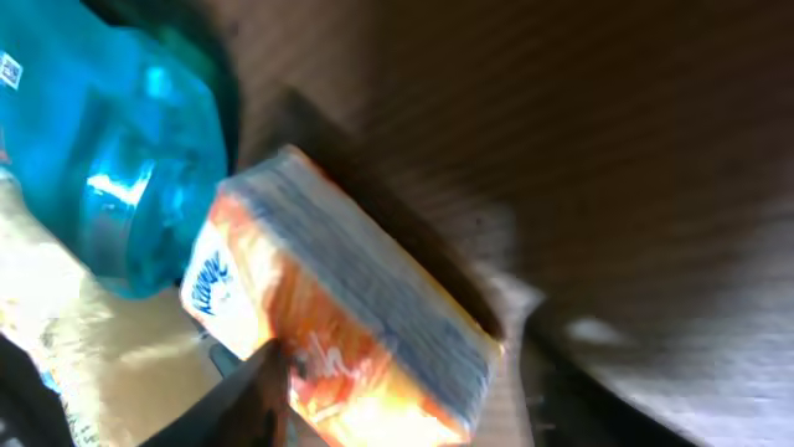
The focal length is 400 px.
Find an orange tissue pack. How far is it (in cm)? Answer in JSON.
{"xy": [335, 335], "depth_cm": 8.2}
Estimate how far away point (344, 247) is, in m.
0.09
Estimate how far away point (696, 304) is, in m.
0.07
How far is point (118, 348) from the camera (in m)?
0.14
